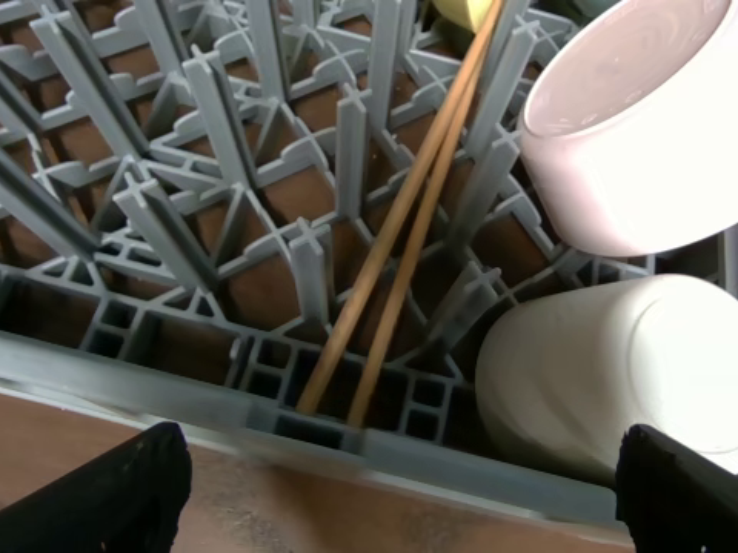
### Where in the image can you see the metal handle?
not found

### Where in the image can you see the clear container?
not visible

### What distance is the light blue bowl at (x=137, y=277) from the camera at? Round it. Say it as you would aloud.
not in view

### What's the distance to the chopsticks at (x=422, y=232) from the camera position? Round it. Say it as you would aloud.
twenty-two centimetres

